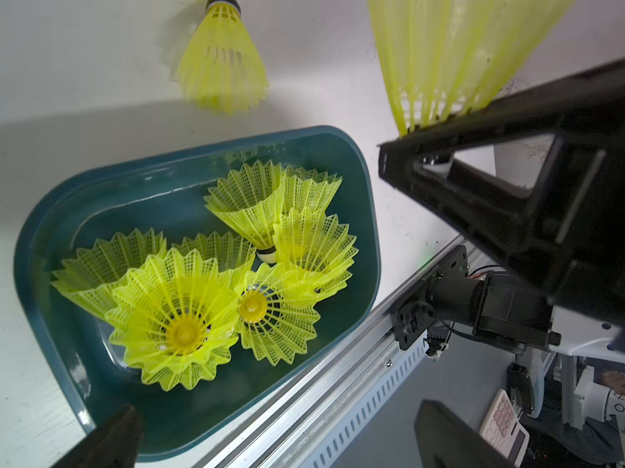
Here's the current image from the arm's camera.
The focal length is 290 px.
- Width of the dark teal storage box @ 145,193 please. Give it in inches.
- Looks like 6.4 inches.
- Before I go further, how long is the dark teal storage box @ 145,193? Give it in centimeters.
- Approximately 24.7 centimeters.
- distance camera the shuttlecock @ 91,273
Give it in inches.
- Estimated at 7.4 inches.
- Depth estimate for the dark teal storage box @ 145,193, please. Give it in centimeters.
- Depth: 20.7 centimeters.
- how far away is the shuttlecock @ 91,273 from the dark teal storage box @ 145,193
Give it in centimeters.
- Roughly 6.2 centimeters in a straight line.
